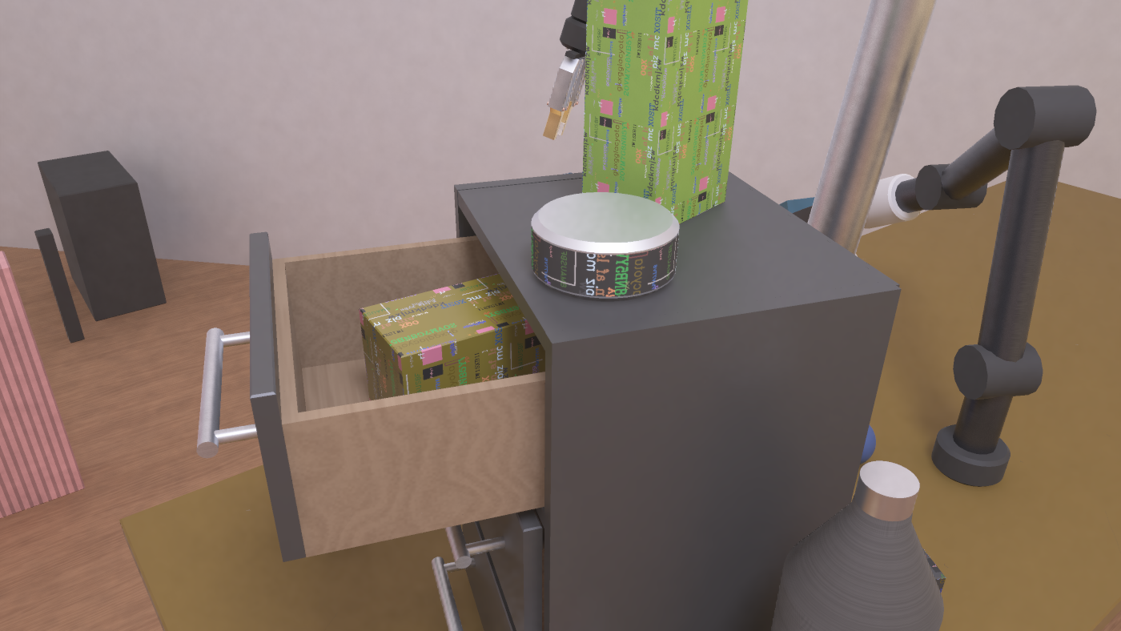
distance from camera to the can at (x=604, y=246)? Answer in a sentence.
From the viewpoint of this photo, the can at (x=604, y=246) is 44.2 centimeters away.
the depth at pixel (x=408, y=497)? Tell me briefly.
Along the camera's viewing axis, pixel (x=408, y=497) is 45.9 centimeters out.
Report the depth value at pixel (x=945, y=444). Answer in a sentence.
Relative to the camera, pixel (x=945, y=444) sits at a depth of 91.8 centimeters.
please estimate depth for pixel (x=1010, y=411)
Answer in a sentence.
As far as I can tell, pixel (x=1010, y=411) is 103.5 centimeters from the camera.
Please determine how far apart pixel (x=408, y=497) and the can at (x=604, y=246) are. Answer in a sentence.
As the crow flies, pixel (x=408, y=497) to the can at (x=604, y=246) is 17.5 centimeters.
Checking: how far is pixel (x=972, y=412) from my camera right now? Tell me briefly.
The depth of pixel (x=972, y=412) is 88.8 centimeters.
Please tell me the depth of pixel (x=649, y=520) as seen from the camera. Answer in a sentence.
Relative to the camera, pixel (x=649, y=520) sits at a depth of 50.0 centimeters.
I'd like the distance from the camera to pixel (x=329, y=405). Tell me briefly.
Measured from the camera, pixel (x=329, y=405) is 57.6 centimeters away.
